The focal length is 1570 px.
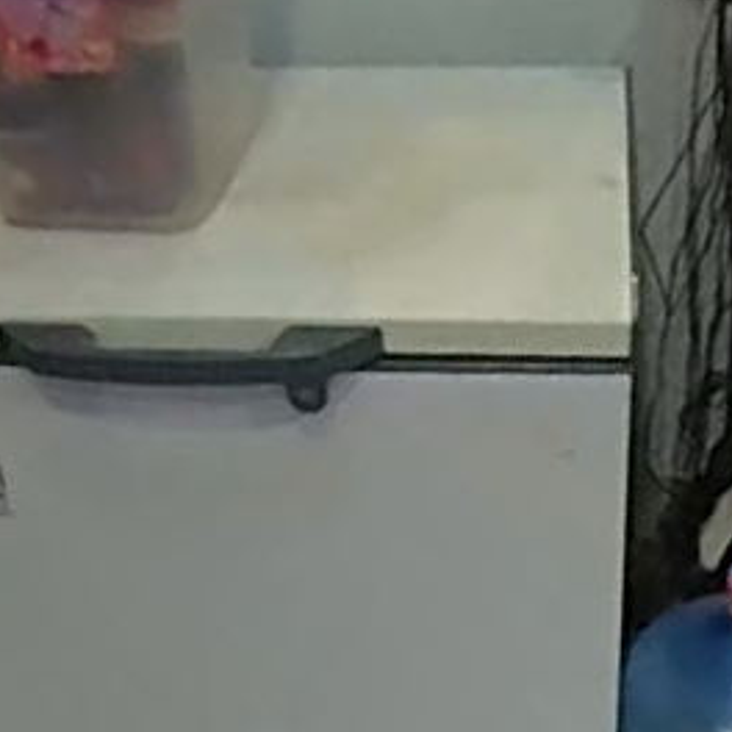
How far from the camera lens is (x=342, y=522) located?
159.4 cm

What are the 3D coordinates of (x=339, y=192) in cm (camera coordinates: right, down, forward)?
(-2.6, -17.5, 160.2)

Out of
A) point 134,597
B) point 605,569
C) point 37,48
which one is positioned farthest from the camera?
point 134,597

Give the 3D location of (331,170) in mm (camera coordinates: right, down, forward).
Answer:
(-35, -201, 1631)

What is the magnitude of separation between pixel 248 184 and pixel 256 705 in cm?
64.7

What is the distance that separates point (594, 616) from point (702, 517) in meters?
0.525

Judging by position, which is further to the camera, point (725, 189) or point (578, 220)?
point (725, 189)

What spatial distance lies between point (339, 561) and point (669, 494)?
2.169 feet

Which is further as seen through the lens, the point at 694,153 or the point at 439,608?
the point at 694,153

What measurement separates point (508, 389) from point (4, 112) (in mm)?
551

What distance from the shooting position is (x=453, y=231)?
5.027 ft

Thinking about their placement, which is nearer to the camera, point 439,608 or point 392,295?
point 392,295

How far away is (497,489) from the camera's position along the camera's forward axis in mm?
1534

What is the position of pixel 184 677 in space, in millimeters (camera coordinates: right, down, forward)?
(-216, 371, 1870)

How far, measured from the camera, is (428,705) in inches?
69.28

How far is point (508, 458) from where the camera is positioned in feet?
4.910

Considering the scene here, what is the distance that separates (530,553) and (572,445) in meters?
0.167

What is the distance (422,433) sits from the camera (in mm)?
1487

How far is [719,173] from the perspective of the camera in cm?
192.8

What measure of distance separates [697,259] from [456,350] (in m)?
0.681

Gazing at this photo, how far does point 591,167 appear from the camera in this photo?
153.5cm

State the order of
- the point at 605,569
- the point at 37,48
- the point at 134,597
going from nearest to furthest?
the point at 37,48 < the point at 605,569 < the point at 134,597

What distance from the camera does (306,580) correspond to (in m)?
1.676
